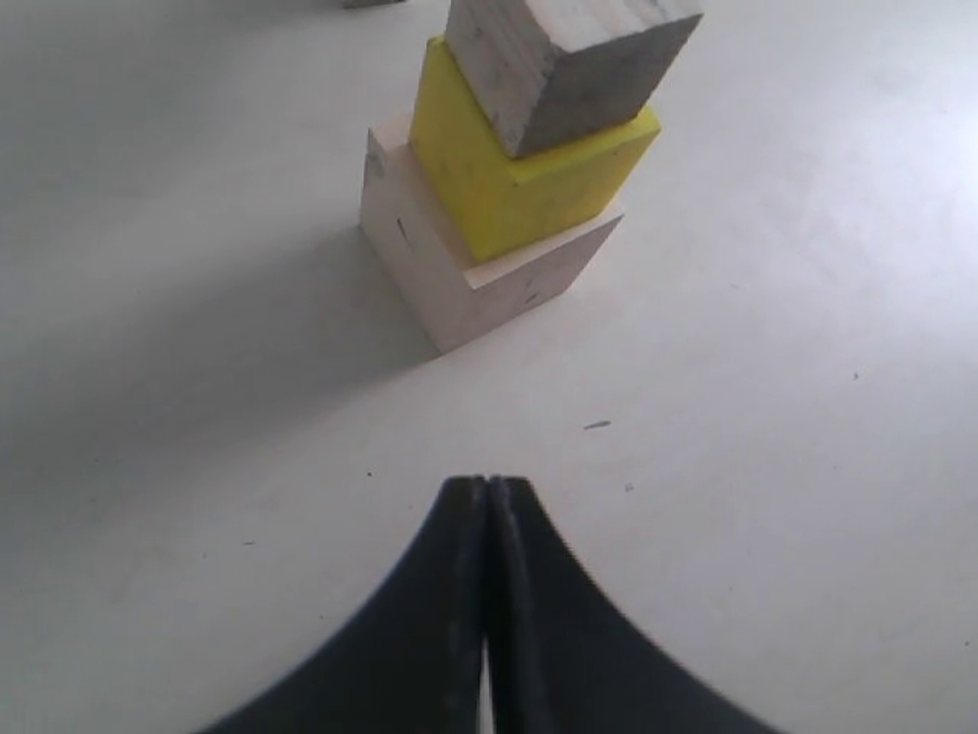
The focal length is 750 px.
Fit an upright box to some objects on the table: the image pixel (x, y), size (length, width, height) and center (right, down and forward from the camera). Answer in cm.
light wooden block: [457, 300]; [10.6, 5.7, 8.3]; [-1.2, -4.4, 33.0] cm

